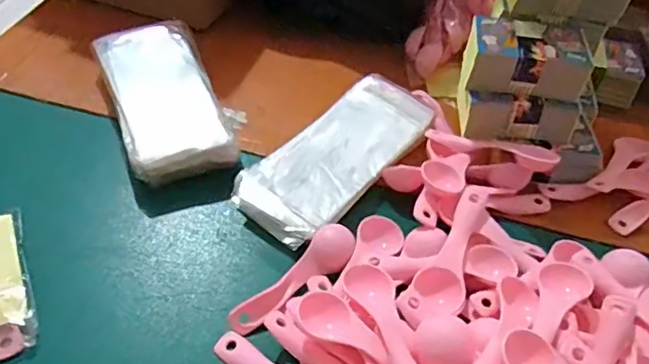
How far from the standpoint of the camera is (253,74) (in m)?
0.585

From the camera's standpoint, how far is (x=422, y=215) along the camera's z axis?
43.9cm

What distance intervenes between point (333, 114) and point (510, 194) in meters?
0.169

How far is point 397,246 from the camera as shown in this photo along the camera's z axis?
1.461 ft

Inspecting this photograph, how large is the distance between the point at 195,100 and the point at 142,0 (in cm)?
20.6

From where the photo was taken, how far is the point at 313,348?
0.373 metres

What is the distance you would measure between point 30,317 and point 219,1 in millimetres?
397

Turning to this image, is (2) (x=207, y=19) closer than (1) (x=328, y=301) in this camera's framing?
No

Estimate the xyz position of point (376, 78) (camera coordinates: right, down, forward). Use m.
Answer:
(0.050, -0.100, 0.547)

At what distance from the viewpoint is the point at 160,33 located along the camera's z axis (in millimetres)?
544

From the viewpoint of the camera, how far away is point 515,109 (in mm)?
475

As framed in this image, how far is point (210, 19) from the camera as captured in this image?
25.34 inches

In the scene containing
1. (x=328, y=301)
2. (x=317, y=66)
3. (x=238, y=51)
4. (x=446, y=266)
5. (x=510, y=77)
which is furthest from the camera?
(x=238, y=51)

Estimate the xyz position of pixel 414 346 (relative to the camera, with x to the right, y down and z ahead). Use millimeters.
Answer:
(57, 104, 360)

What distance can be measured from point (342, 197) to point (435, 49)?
22.7 cm

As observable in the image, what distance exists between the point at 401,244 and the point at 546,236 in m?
0.130

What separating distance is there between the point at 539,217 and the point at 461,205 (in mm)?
87

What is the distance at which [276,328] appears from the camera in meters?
0.378

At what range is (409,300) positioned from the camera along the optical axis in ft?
1.238

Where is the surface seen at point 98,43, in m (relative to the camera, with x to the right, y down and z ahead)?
(-0.212, -0.131, 0.535)

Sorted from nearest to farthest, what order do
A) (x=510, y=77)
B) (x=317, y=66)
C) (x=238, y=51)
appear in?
1. (x=510, y=77)
2. (x=317, y=66)
3. (x=238, y=51)

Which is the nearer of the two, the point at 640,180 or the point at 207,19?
the point at 640,180

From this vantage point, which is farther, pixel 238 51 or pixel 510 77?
pixel 238 51
